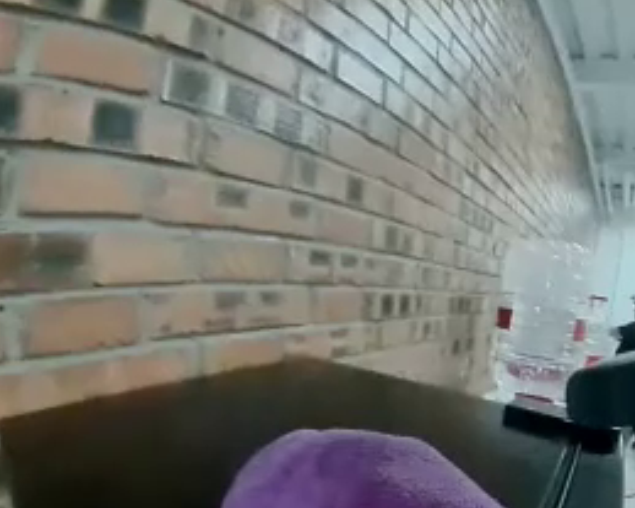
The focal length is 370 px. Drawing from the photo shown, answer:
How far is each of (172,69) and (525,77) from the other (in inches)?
54.26

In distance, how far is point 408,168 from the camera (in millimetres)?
722

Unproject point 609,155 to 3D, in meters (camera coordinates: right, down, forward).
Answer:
(3.010, -1.259, 3.436)

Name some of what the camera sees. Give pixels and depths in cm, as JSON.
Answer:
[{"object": "brick wall", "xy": [42, 121], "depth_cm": 30.0}]

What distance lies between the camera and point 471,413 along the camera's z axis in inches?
10.99

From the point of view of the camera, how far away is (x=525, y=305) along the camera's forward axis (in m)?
0.875

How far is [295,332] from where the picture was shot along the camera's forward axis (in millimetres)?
519

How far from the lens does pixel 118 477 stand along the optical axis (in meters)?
0.161

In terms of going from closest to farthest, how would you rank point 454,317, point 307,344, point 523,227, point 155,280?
1. point 155,280
2. point 307,344
3. point 454,317
4. point 523,227

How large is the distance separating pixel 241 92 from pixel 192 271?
0.715 feet

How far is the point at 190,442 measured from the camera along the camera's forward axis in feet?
0.698

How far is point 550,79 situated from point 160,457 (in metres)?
2.112

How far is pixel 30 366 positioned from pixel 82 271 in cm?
9.8

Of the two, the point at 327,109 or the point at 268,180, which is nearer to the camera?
the point at 268,180

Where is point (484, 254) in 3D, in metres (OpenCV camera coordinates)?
(0.493, -0.019, 1.065)

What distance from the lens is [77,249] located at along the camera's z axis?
321 millimetres

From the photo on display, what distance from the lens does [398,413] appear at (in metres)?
0.278
